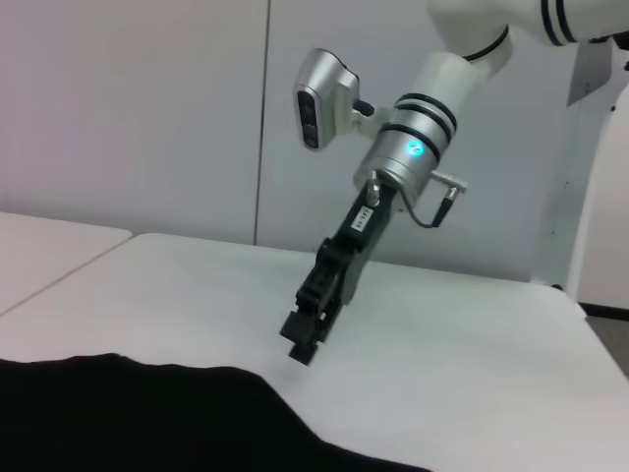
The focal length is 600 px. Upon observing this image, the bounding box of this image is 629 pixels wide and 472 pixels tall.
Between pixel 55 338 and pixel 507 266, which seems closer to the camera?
pixel 55 338

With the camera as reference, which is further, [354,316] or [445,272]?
[445,272]

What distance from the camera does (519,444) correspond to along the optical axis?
1.464 ft

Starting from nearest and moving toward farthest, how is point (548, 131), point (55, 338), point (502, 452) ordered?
point (502, 452) < point (55, 338) < point (548, 131)

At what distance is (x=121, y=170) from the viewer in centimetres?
86.8

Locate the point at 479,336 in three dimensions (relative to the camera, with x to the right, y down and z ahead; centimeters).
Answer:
(17.8, 10.1, 62.3)

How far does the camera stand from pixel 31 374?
18.24 inches

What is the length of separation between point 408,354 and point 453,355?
0.146 ft

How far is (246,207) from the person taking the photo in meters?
0.86

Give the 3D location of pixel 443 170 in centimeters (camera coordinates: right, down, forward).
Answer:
(18.2, -9.2, 80.1)

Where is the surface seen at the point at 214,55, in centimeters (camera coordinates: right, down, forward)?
(-12.4, -24.7, 80.7)

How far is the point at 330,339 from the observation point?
0.59 m

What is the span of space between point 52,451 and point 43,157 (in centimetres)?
59.8

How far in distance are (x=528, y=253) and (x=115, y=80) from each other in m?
0.61

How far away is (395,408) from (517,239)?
1.369ft

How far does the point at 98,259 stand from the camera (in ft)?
2.43

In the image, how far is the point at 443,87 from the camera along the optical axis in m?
0.51

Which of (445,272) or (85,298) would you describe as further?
(445,272)

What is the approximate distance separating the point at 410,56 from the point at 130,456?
59.6cm

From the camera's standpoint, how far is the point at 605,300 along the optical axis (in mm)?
2320

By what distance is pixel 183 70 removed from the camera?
32.20 inches

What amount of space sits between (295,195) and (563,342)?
39.5 centimetres

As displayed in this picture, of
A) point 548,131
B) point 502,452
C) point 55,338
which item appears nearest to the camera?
point 502,452
